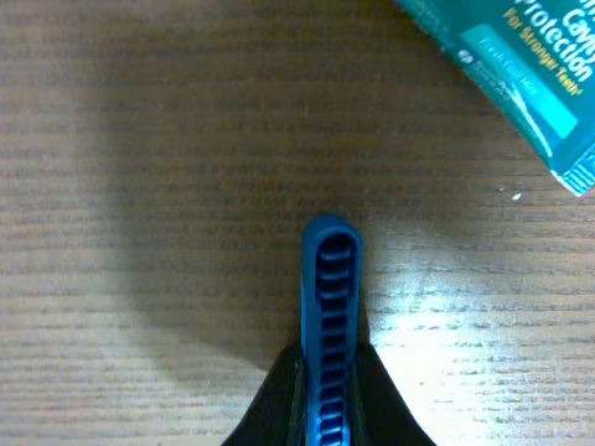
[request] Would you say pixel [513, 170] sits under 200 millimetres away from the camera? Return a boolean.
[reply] True
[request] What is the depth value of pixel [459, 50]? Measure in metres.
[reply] About 0.064 metres.
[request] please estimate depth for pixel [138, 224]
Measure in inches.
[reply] About 3.5 inches.
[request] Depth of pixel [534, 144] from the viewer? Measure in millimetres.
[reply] About 71 millimetres.
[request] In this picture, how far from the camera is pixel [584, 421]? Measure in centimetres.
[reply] About 9.9 centimetres.
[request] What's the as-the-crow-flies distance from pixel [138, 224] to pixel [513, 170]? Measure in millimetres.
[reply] About 80 millimetres.
